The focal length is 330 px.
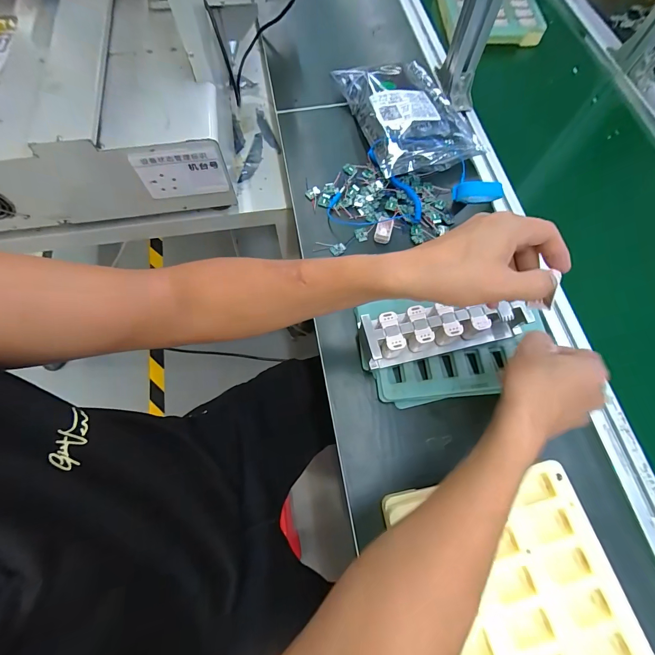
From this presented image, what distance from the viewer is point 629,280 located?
2.909 ft

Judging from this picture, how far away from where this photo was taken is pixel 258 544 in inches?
19.21

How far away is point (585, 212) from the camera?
86.2cm

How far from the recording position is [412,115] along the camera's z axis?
1.709 feet

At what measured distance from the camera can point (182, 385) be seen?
37.06 inches

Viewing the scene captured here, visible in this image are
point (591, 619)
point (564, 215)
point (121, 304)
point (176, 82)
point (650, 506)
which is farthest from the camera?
point (564, 215)

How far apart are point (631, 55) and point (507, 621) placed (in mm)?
891

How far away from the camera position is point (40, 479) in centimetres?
19.3

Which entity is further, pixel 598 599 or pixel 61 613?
pixel 598 599

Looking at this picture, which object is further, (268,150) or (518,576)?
(268,150)

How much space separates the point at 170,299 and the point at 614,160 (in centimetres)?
98.9

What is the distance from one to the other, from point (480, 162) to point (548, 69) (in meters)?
0.39

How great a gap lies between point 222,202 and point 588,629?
0.68 meters

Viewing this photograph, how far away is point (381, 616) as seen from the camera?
0.668ft

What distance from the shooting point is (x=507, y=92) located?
0.74 m

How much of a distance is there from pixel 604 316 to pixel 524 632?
3.162ft

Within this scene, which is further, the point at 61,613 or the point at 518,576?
the point at 518,576

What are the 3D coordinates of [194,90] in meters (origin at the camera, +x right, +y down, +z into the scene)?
(-0.200, -0.358, 0.505)

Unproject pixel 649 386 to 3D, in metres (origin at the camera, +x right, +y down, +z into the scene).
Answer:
(0.878, 0.160, 0.911)

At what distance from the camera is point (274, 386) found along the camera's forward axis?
1.848ft

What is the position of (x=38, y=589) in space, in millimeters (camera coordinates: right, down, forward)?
(-147, 133, 170)

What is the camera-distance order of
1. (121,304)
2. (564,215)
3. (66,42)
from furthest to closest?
(564,215) → (66,42) → (121,304)

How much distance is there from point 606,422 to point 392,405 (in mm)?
252
